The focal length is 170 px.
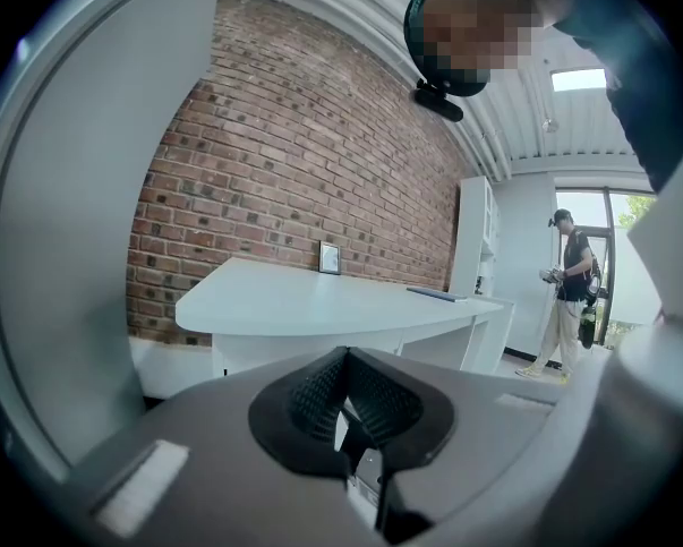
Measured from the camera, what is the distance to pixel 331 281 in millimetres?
533

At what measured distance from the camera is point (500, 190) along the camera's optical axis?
6.214 feet

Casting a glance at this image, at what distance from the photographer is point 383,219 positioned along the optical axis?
97.1 centimetres

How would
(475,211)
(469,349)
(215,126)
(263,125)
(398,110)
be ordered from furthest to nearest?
(475,211), (398,110), (469,349), (263,125), (215,126)

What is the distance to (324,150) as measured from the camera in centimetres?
71.0

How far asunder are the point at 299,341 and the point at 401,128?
1427mm

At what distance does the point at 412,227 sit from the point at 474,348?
2.814 ft

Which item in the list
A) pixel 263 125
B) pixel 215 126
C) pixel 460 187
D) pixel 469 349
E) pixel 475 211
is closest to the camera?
pixel 215 126

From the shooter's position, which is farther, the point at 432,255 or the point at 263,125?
the point at 432,255

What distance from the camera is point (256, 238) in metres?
0.63

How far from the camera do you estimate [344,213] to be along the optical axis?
2.705 feet

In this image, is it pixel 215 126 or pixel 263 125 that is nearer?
pixel 215 126

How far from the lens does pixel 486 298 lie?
1154 mm

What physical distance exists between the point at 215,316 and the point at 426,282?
4.793 feet

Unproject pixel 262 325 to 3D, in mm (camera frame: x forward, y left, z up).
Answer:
(128, 63, -42)

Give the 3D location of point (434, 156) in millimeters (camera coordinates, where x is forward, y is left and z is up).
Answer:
(1201, -810, 1019)

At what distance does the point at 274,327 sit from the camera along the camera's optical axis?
0.13 m

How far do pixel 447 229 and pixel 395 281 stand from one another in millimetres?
865

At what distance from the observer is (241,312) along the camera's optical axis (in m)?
0.14

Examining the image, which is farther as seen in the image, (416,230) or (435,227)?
(435,227)

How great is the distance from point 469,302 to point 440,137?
1.65 metres

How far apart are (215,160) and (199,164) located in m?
0.06

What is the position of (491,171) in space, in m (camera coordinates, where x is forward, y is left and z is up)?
(1.751, -2.165, 1.463)
